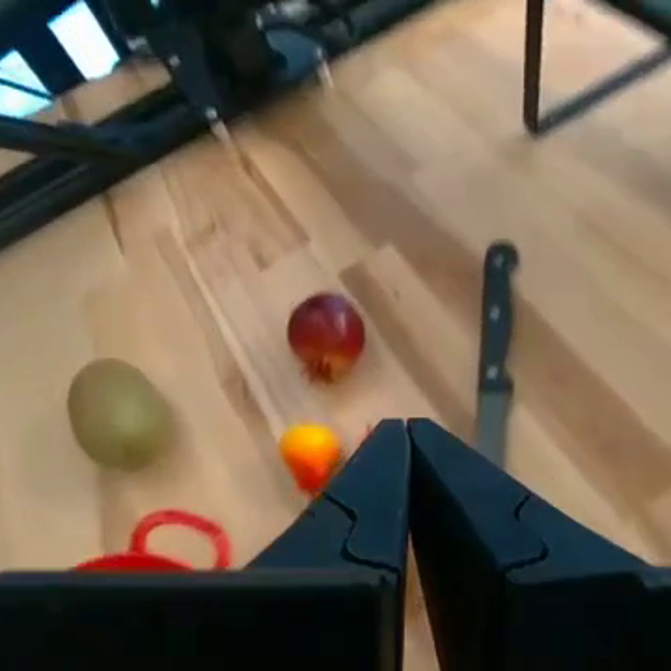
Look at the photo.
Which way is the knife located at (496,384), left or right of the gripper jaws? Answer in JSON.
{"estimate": "right"}
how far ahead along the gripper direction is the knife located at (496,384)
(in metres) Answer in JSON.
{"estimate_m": 0.215}
